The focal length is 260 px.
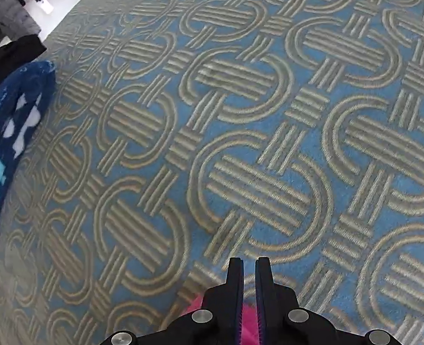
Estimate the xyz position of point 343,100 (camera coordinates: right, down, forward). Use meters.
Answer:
(0.080, -0.047, 0.145)

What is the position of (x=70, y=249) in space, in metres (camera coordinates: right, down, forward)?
(-0.123, 0.061, 0.193)

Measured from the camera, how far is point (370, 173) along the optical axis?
126mm

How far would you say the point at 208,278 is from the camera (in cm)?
14.3

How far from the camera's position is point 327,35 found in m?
0.165

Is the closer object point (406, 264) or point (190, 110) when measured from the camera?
point (406, 264)

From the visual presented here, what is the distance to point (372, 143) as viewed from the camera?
13.0 centimetres

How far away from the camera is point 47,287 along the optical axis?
0.632ft

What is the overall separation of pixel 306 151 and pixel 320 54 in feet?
0.253

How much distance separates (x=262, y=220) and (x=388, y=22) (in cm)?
18.6

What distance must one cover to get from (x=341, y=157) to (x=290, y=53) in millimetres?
88

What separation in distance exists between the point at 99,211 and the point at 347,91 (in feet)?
0.651

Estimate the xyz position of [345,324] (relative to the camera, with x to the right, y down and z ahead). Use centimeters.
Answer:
(6.7, 7.9, 10.6)

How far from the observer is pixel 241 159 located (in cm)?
15.8

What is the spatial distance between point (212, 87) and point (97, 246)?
0.147 meters

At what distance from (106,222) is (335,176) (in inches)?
6.42

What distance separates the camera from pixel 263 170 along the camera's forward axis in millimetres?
151

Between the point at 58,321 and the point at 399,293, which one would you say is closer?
the point at 399,293

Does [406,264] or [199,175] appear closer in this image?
[406,264]

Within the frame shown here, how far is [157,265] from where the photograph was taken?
0.158 meters

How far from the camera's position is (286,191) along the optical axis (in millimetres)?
142
